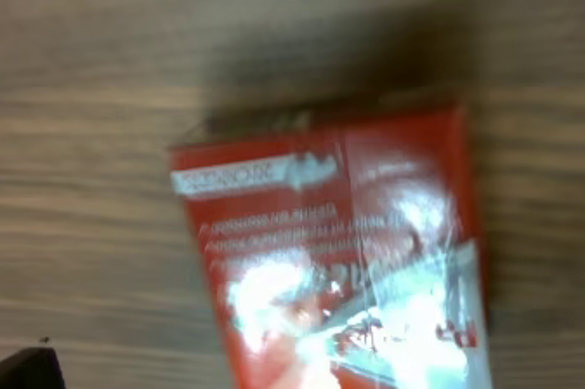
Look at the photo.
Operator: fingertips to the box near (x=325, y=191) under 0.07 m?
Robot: Yes.
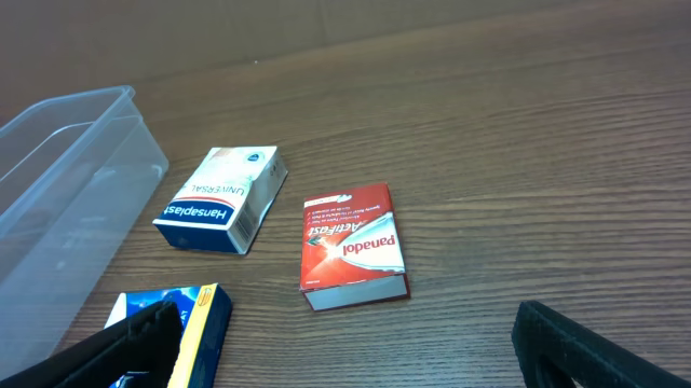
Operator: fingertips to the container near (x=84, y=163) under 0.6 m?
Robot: Yes.
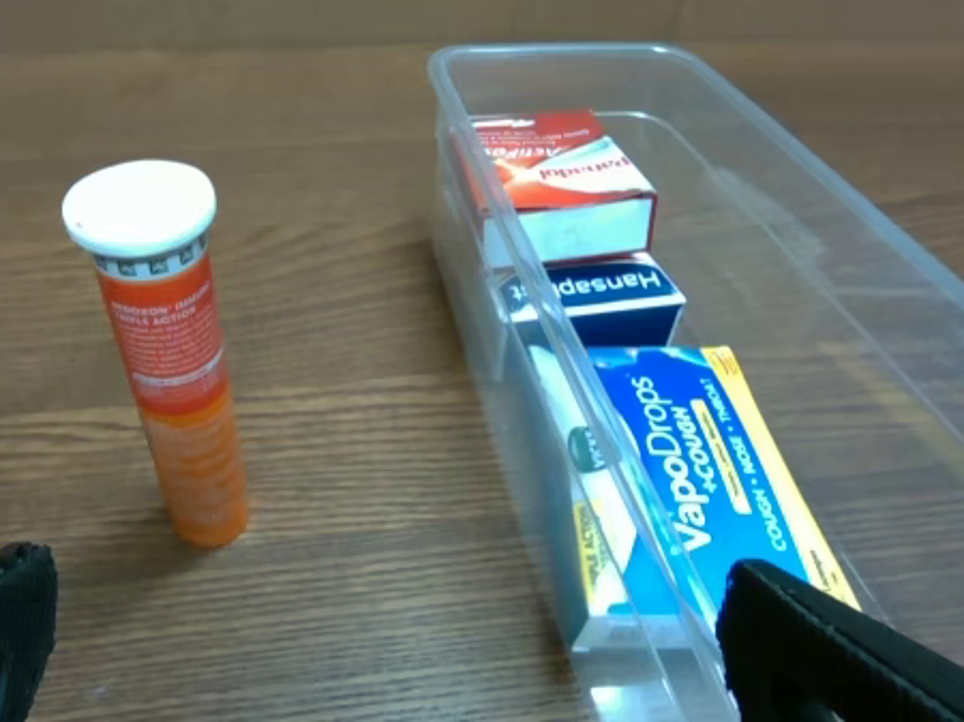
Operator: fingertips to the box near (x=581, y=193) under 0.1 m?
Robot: No.
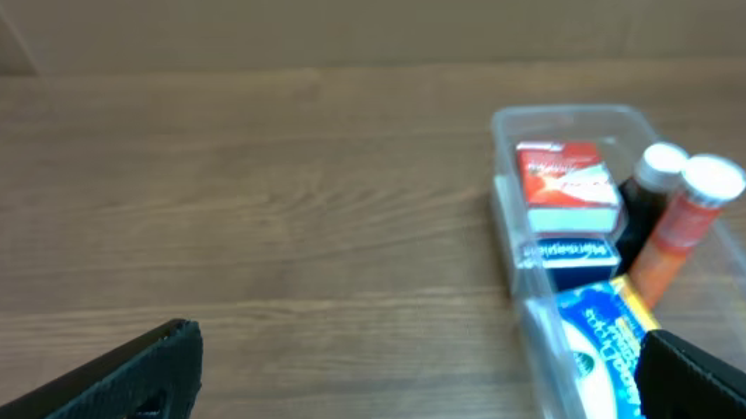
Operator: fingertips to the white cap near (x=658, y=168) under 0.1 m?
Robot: No.
